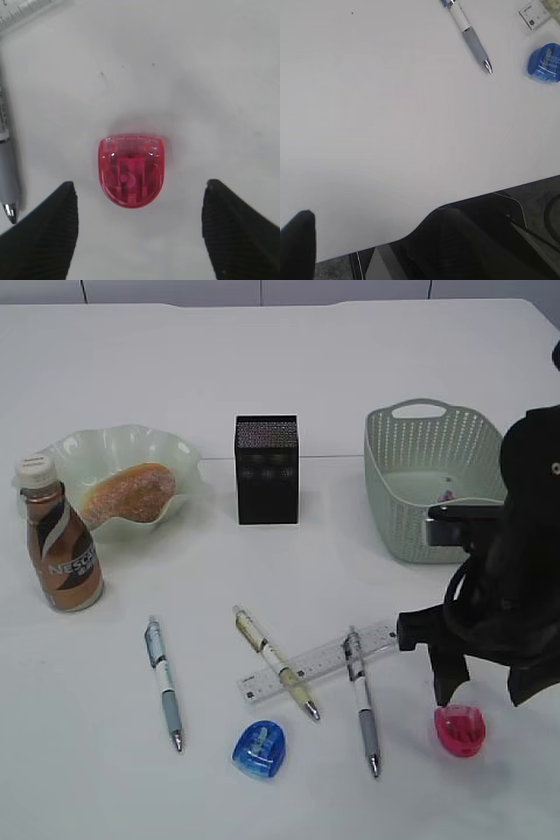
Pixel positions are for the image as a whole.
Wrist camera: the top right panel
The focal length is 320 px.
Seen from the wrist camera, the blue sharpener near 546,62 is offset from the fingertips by 0.186 m right.
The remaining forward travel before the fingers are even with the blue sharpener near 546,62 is 0.270 m.
